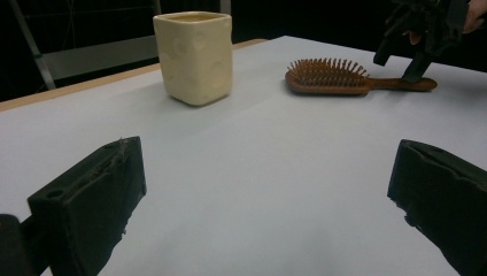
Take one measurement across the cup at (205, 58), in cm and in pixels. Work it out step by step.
True span ≈ 9.7 cm
Edge pixels: (160, 60), (232, 57)
Span in the image = sqrt((232 - 160)^2 + (60 - 57)^2) = 72 px
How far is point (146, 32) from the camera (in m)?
1.88
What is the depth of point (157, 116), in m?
0.32
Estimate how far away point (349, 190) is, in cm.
21.9
